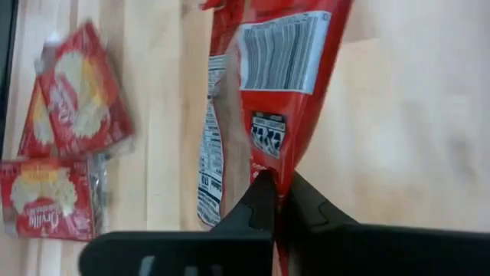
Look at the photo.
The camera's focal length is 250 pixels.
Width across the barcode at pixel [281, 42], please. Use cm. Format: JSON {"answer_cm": 2.7}
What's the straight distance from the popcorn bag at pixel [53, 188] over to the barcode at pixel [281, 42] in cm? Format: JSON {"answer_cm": 33.3}
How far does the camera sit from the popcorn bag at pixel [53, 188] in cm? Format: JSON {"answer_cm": 29.6}
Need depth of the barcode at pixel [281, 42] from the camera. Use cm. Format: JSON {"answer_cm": 9.4}
